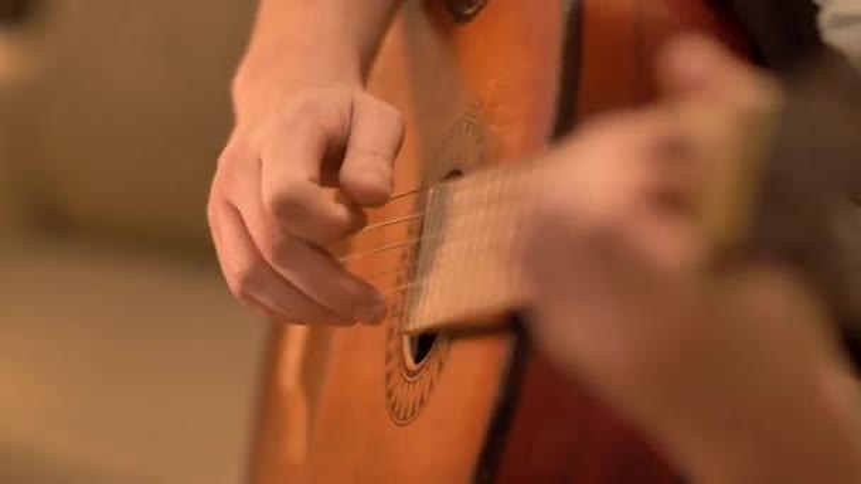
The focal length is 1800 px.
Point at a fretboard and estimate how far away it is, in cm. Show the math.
Position in the image: (470, 251)
Opposite edges: (438, 327), (504, 167)
Apparent size = sqrt((504 - 438)**2 + (327 - 167)**2) = 173 px
Actual size ~ 6.5 cm
Distance = focal length * actual size / apparent size = 1800 * 6.5 / 173 = 67.6 cm
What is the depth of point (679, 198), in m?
0.511
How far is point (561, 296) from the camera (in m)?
0.529
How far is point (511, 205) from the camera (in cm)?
63.1
